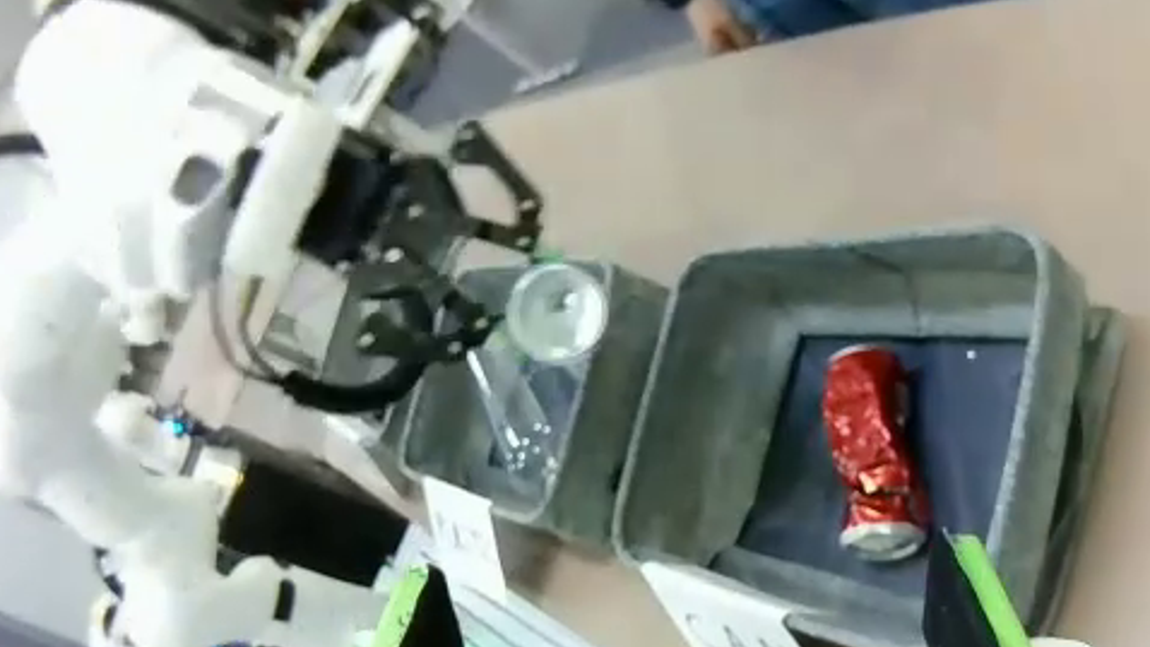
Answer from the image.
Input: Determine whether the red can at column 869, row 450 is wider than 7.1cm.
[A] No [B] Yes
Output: [A] No
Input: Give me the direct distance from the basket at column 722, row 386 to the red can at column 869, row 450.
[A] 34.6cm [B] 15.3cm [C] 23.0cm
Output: [B] 15.3cm
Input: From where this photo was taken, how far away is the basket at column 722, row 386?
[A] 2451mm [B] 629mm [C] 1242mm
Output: [B] 629mm
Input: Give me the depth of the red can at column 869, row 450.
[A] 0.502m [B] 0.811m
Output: [A] 0.502m
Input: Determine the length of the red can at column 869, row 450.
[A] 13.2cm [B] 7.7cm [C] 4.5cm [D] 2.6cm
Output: [A] 13.2cm
